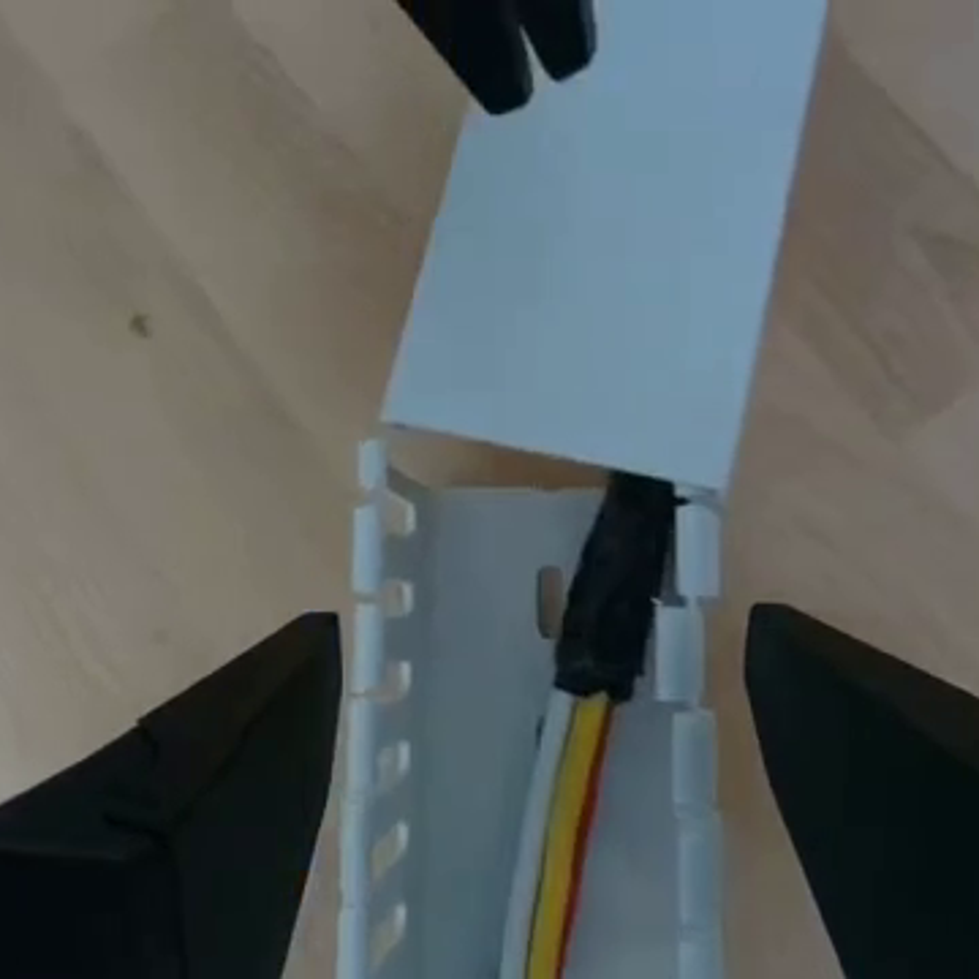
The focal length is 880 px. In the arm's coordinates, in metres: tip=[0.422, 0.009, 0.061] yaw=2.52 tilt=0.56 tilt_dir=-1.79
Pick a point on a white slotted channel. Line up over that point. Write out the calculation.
White slotted channel: pixel (520, 711)
Going straight down, the gripper lands at: (573, 650)
Error right in the picture ≈ -0.013 m
Error up in the picture ≈ -0.012 m
Picture right, in the arm's axes = (cos(yaw), sin(yaw)) = (cos(2.52), sin(2.52)) = (-0.813, 0.582)
Picture up, in the arm's axes = (-sin(yaw), cos(yaw)) = (-0.582, -0.813)
Move = error right * picture right + error up * picture up = -0.013 * (-0.813, 0.582) + (-0.012) * (-0.582, -0.813) = (0.018, 0.002) m
Target = tip + move = (0.422, 0.009) + (0.018, 0.002) = (0.440, 0.011) m
Length of the move = sqrt(0.018^2 + 0.002^2) = 0.018 m
Already lined up (within 0.02 m)? 0.018 < 0.02, so yes
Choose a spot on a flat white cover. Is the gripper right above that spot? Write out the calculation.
Flat white cover: pixel (629, 248)
Going straight down, the gripper lands at: (573, 650)
Error right in the picture ≈ 0.012 m
Error up in the picture ≈ 0.057 m
Picture right, in the arm's axes = (cos(yaw), sin(yaw)) = (cos(2.52), sin(2.52)) = (-0.813, 0.582)
Picture up, in the arm's axes = (-sin(yaw), cos(yaw)) = (-0.582, -0.813)
Move = error right * picture right + error up * picture up = 0.012 * (-0.813, 0.582) + 0.057 * (-0.582, -0.813) = (-0.043, -0.039) m
Target = tip + move = (0.422, 0.009) + (-0.043, -0.039) = (0.379, -0.030) m
Length of the move = sqrt((-0.043)^2 + (-0.039)^2) = 0.058 m
Lined up (within 0.02 m)? 0.058 >= 0.02, so no
